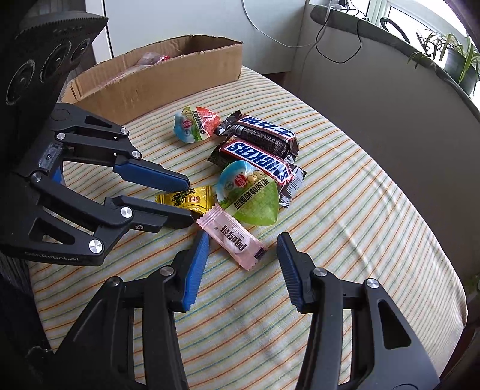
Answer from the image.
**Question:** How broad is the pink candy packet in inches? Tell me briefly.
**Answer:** I'd estimate 0.8 inches.

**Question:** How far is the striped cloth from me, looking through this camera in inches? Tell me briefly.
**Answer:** Depth: 3.5 inches.

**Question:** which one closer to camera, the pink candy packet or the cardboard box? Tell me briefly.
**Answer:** The pink candy packet, by the look of it.

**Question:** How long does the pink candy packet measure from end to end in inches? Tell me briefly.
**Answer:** 1.9 inches or so.

